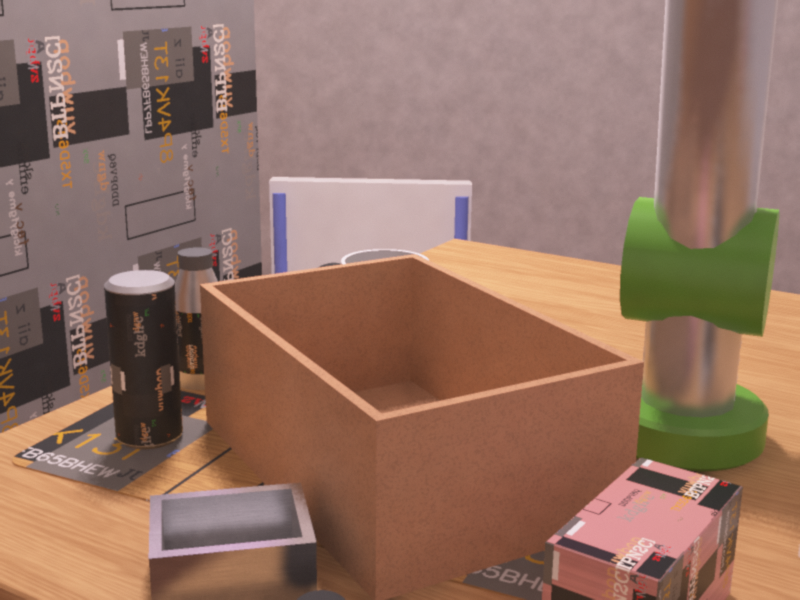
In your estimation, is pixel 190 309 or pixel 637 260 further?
pixel 190 309

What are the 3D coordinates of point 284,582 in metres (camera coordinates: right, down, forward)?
(-0.069, 0.169, 0.644)

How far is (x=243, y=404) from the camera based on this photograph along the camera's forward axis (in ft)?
2.672

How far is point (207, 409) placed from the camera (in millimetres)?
895

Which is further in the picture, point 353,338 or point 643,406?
point 353,338

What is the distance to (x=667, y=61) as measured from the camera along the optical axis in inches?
29.81

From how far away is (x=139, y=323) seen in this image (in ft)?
2.674

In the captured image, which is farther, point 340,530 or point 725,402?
point 725,402

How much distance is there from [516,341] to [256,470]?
22.0 centimetres

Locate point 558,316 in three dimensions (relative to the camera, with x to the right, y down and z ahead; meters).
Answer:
(0.173, 0.018, 1.179)

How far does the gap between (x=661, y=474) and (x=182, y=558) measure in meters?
0.291

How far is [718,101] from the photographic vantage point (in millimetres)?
741

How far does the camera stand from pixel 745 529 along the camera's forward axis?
745 millimetres

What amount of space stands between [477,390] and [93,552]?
332mm

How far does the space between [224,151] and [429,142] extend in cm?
213.8

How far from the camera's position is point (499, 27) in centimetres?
354.7

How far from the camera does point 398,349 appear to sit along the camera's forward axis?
97.0 cm
